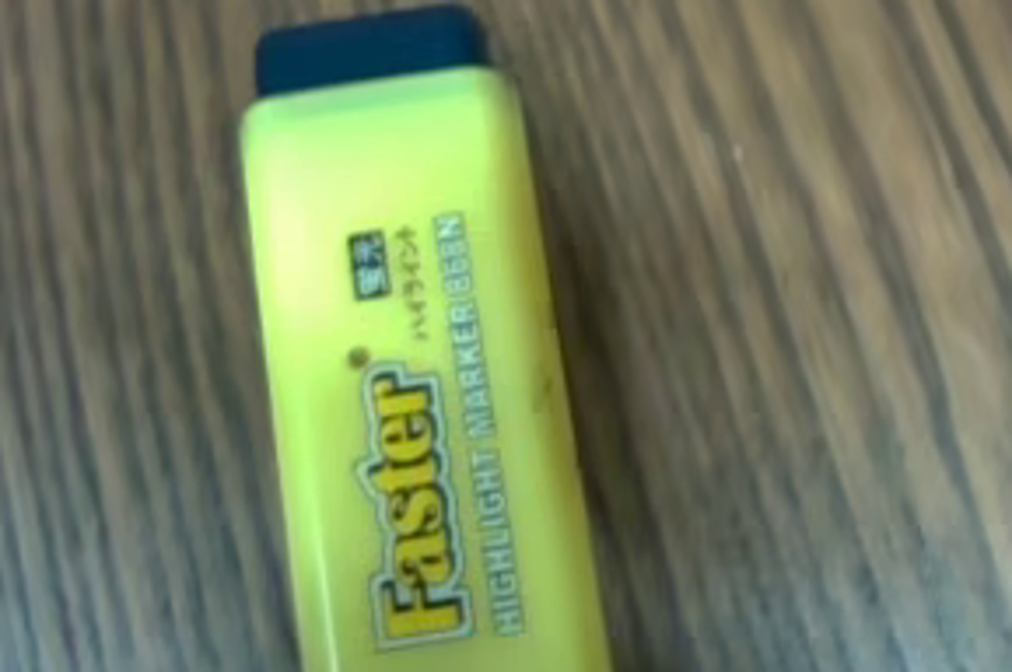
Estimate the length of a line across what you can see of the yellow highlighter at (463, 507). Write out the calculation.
Actual size ≈ 2.3 cm
Edge pixels: (287, 530), (579, 493)
Size in the image = √((579 - 287)² + (530 - 493)²) = 294 px
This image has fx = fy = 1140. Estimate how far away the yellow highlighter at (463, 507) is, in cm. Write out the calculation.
Distance = focal length × actual size / size in the image = 1140 × 2.3 / 294 = 8.9 cm
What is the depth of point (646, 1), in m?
0.12
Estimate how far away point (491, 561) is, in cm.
9.0
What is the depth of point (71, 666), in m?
0.10
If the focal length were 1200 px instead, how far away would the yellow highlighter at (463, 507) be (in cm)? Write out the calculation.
Distance = focal length × actual size / size in the image = 1200 × 2.3 / 294 = 9.4 cm
